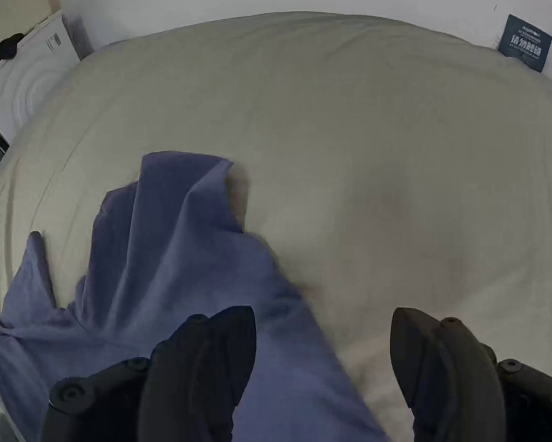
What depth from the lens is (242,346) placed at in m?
0.102

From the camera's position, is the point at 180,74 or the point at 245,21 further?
the point at 245,21

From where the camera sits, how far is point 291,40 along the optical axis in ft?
1.183

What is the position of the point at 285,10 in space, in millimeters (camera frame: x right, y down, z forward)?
(-6, -625, 534)

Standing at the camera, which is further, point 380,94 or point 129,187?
point 380,94

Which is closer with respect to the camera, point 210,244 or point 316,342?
point 316,342

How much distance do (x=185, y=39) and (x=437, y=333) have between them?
0.724m

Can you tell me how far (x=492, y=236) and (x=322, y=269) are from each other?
14.7 cm

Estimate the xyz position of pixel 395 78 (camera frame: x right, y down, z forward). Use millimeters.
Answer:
(156, -196, 259)

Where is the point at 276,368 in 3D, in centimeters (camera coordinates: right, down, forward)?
(-0.3, 9.1, 13.2)

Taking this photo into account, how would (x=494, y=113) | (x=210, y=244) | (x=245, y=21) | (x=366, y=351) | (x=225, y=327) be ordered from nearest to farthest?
(x=225, y=327), (x=366, y=351), (x=210, y=244), (x=494, y=113), (x=245, y=21)

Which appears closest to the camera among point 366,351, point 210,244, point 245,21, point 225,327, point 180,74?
point 225,327

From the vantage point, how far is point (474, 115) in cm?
20.6

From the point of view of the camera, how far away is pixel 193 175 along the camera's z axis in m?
0.201

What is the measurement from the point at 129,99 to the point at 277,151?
332 mm

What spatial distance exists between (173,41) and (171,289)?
65.6 centimetres

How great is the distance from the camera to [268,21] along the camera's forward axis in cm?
45.8

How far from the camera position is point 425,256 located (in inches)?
5.89

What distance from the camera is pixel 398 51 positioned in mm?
305

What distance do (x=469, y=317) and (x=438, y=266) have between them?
0.152 feet

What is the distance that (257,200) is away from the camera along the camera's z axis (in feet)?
0.649

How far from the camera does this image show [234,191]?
206mm

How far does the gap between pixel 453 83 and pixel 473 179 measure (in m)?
0.196
